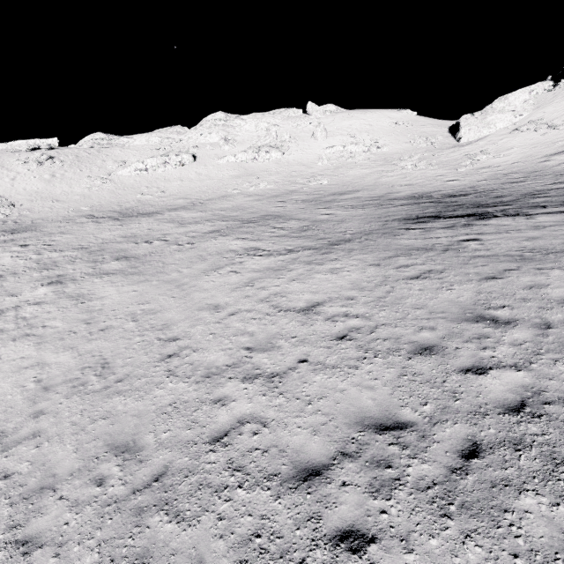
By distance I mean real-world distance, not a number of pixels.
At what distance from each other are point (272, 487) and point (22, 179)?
2095 inches

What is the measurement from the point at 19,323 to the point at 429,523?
1731 centimetres

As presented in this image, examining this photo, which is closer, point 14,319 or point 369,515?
point 369,515

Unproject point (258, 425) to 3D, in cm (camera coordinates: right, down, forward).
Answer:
(-53, 324, 637)

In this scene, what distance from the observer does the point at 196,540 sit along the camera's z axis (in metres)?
4.64

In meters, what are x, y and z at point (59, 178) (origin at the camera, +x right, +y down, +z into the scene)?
(-32.62, -15.18, 41.34)

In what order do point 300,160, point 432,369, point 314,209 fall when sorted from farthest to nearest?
point 300,160
point 314,209
point 432,369

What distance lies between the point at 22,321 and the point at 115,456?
11255 millimetres

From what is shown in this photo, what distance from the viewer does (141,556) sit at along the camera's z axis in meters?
4.64

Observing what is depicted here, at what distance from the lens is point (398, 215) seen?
19.5 m

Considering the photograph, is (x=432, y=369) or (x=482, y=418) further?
(x=432, y=369)

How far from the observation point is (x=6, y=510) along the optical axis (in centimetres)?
595

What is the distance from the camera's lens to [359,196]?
29969 millimetres

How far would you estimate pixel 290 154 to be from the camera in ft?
163

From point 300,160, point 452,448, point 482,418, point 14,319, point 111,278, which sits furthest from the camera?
point 300,160

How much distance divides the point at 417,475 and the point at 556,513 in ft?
5.51

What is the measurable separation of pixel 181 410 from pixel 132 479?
172cm

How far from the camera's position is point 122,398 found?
27.0ft

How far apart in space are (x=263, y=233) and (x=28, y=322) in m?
13.7

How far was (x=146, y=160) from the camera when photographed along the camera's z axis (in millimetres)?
45469

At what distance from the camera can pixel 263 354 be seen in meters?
8.52

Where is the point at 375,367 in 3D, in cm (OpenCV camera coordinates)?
(232, 210, 697)

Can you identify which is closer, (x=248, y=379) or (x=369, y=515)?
(x=369, y=515)
